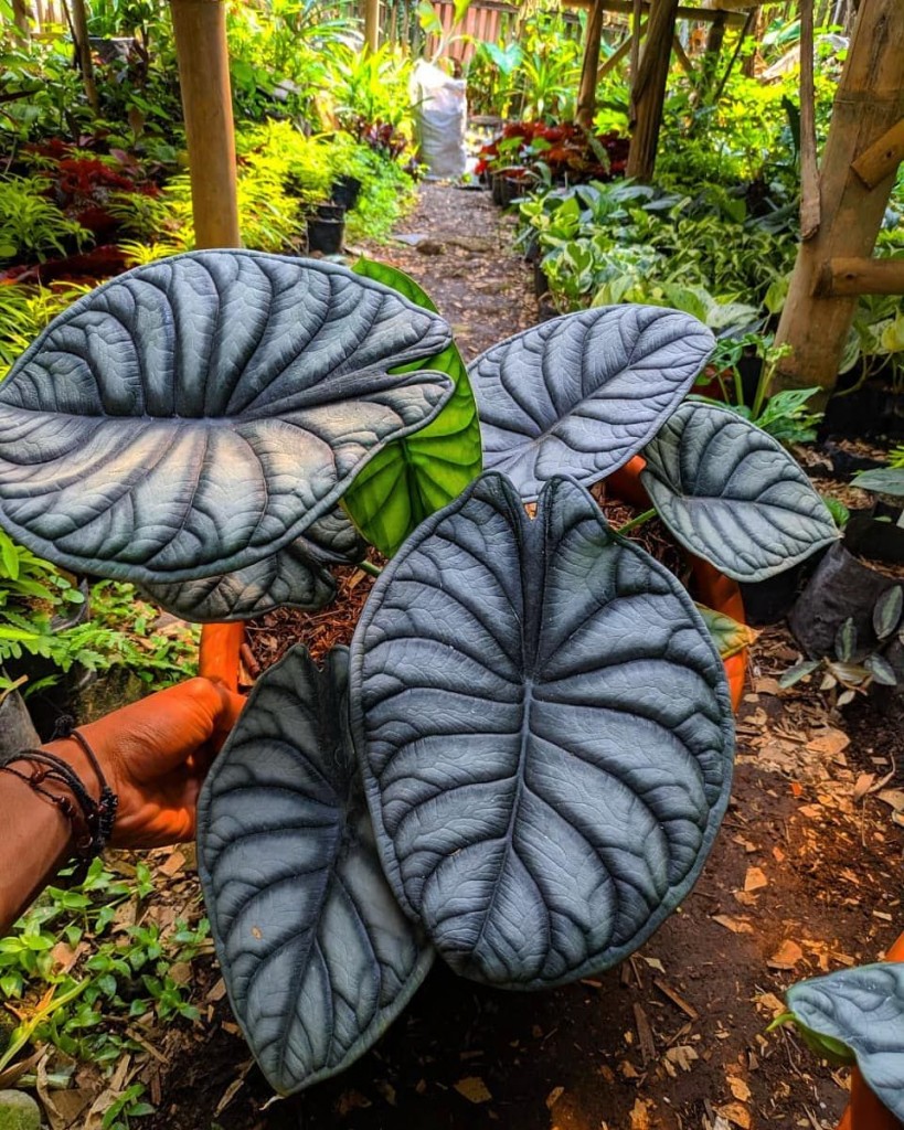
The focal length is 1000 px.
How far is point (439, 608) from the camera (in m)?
0.448
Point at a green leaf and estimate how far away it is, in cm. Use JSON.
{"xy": [419, 454], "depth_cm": 52.5}
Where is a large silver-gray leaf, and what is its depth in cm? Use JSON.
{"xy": [535, 735], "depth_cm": 44.5}
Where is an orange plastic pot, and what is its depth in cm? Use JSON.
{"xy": [701, 571], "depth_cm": 65.3}
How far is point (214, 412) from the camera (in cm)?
43.4
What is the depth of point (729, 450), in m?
0.575
